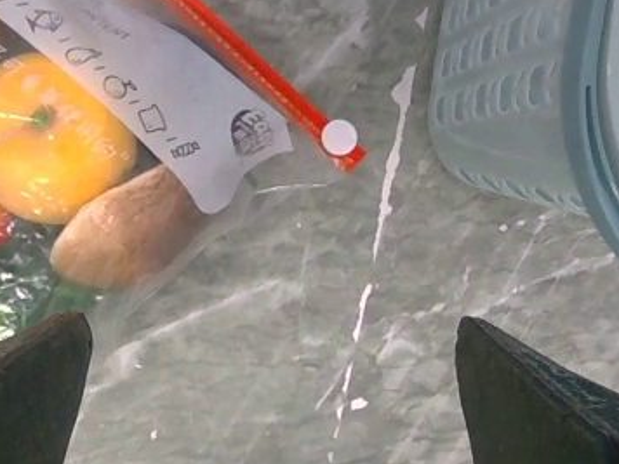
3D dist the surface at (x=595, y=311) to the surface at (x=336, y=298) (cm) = 15
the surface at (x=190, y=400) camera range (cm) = 33
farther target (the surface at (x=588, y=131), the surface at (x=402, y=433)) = surface at (x=402, y=433)
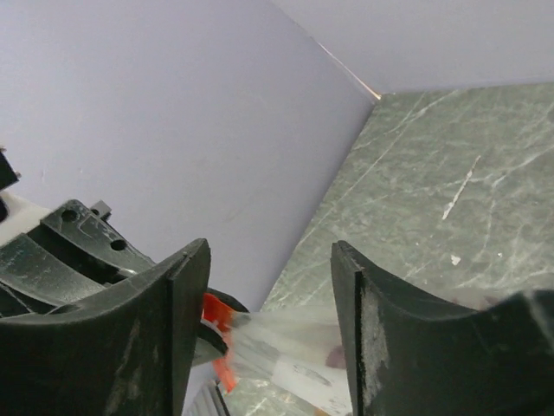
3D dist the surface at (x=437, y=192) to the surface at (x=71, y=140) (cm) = 57
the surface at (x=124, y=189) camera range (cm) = 57
